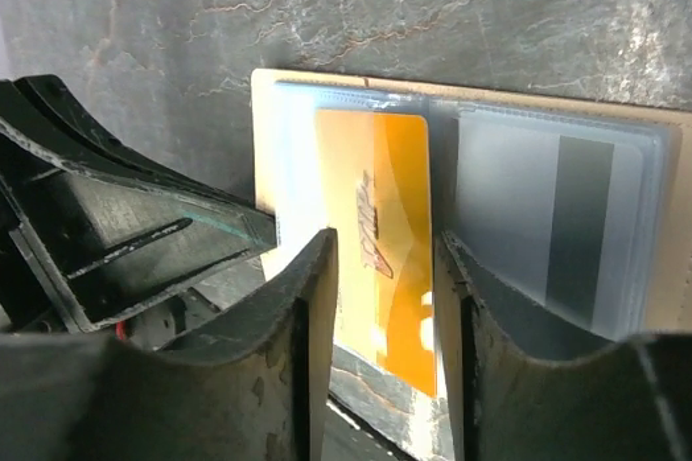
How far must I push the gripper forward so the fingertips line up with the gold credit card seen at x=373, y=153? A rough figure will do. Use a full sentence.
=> The gold credit card lies ahead of the gripper tips, along the gripper axis, by 3 cm.
